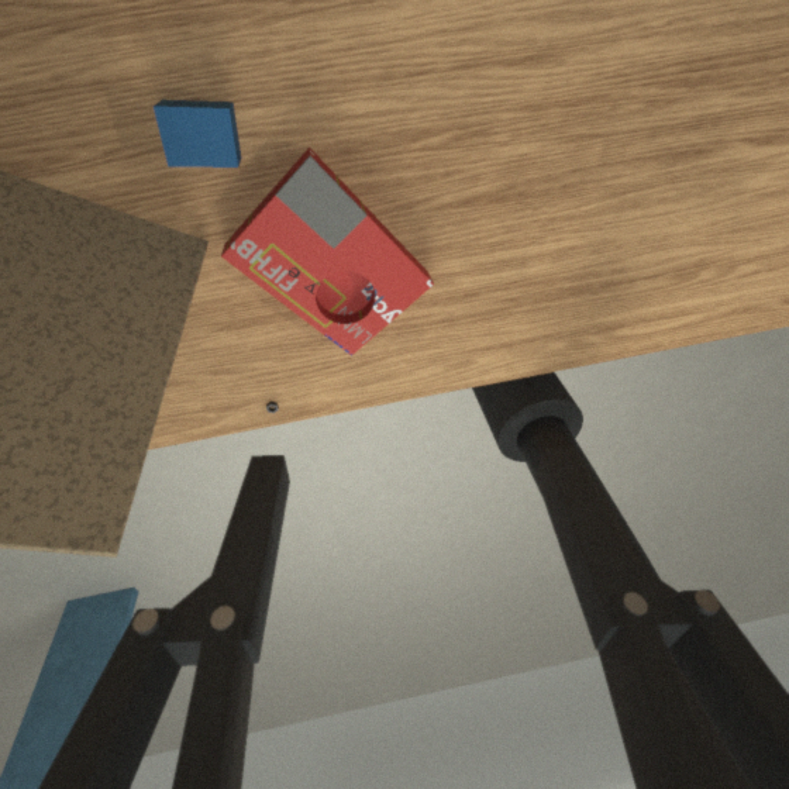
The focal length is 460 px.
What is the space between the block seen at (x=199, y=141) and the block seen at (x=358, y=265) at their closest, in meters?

around 0.024 metres

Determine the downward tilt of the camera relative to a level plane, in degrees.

around 48°

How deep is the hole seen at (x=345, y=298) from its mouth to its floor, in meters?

around 0.014 metres

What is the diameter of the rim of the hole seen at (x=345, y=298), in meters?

around 0.043 metres

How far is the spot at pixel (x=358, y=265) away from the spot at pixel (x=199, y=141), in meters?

around 0.116 metres

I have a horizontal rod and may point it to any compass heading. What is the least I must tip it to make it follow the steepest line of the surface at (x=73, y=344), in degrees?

around 69°

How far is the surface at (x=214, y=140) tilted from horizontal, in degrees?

around 0°

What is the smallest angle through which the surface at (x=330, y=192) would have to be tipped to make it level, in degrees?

around 1°

